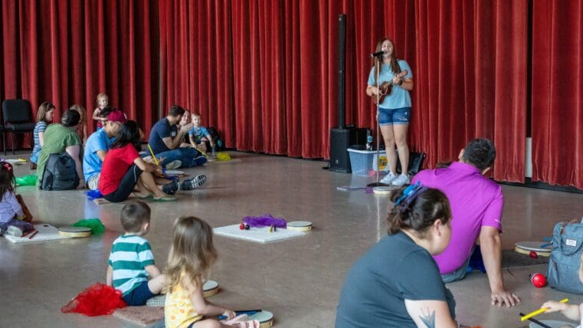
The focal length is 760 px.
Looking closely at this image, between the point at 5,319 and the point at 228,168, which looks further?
the point at 228,168

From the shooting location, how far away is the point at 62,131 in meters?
8.08

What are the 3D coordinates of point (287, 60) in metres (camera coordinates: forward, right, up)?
(10.92, -0.05, 1.48)

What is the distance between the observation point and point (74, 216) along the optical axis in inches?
257

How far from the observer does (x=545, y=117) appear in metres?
7.55

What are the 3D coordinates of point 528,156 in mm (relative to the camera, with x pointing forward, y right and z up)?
(7846, 2457, 76)

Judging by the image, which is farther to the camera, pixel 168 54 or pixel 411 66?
pixel 168 54

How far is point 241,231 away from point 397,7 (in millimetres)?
4380

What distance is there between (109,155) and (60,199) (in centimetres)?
75

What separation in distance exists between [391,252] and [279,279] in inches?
82.7

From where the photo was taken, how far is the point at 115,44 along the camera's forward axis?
13.0 meters

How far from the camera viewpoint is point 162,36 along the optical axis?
1338 centimetres

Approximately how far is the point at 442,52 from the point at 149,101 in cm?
637

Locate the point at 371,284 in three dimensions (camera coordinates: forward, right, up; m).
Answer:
(2.35, 0.25, -0.37)

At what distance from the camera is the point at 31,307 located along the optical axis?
3.89 metres

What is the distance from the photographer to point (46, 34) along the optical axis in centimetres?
1256

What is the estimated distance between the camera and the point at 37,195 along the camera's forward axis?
25.4ft

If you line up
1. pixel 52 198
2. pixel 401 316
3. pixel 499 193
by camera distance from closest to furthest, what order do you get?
pixel 401 316, pixel 499 193, pixel 52 198

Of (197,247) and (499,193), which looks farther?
(499,193)

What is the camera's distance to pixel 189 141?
37.8 ft

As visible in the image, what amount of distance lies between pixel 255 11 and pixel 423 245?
9370mm

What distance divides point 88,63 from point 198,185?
561 centimetres

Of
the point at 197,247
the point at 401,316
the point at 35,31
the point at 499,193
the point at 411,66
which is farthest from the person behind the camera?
the point at 35,31
